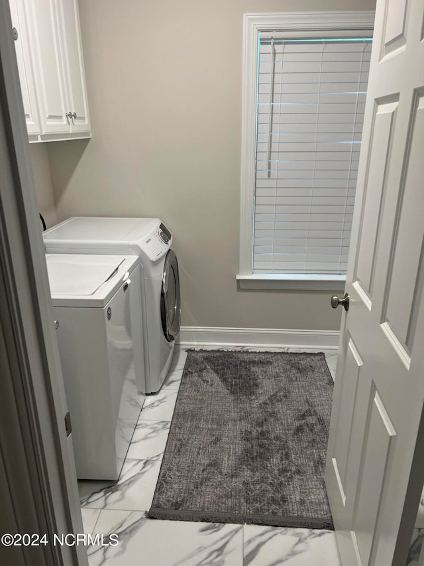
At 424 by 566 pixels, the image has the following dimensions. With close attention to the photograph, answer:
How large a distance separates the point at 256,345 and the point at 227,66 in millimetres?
1903

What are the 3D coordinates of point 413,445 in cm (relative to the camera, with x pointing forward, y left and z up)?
(94, -44, -35)

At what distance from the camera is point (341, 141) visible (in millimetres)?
2768

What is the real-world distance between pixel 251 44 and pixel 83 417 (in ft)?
7.42

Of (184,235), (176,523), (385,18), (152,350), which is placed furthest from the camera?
(184,235)

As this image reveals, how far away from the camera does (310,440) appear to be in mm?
2262

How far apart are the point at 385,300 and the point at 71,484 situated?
91cm

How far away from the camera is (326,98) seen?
2688 millimetres

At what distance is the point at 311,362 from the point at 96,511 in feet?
5.62

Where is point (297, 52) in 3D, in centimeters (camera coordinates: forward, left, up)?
(262, -52, 140)

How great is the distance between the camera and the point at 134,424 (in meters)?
2.34

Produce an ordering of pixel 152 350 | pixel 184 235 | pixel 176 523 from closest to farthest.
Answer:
pixel 176 523 → pixel 152 350 → pixel 184 235

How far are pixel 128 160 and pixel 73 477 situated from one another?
2.25m

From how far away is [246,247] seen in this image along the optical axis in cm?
301

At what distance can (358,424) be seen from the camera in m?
1.41

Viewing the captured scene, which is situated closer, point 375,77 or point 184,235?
point 375,77

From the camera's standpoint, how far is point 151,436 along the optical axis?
2.31 meters

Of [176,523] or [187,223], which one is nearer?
[176,523]

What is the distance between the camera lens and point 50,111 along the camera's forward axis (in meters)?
2.15

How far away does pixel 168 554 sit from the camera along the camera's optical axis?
167cm

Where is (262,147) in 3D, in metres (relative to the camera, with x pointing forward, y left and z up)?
(2.82, -0.33, 0.88)

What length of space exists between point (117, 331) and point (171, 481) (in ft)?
2.44

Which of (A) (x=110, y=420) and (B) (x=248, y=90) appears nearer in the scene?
(A) (x=110, y=420)
